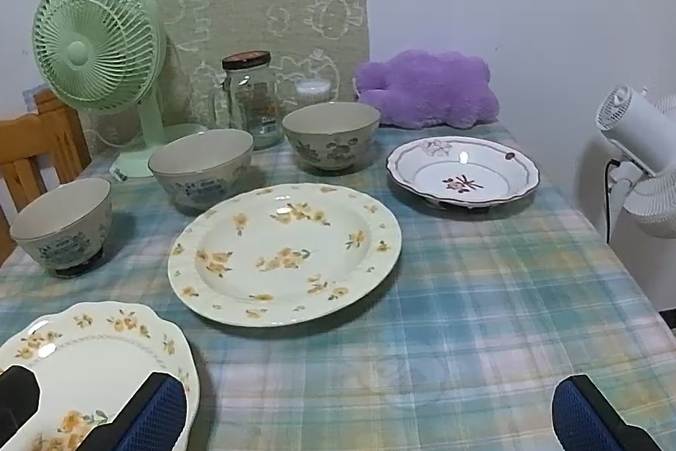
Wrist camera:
quick depth q: does the white plate at x=289, y=253 need to go farther from the cam or closer to the cam to get to the purple plush toy?
Answer:
farther
To place the purple plush toy at the white plate at x=289, y=253, which direction across the image would it travel, left or right?
Answer:
left
The white plate at x=289, y=253 remains still. In the picture, must the purple plush toy travel down or up to get to it?
Answer:
down
width of the smaller matching bowl at x=329, y=136 less than 0.15 m?
Answer:
yep
Answer up or down. In the frame, which way is the white plate at x=289, y=253 from the smaller matching bowl at x=329, y=136?
Answer:
down
